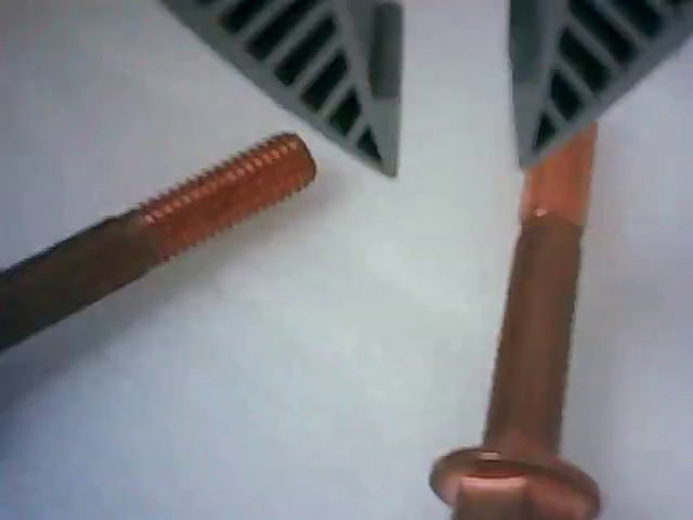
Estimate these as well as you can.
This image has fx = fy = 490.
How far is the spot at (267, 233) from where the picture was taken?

Roughly 16.7 centimeters

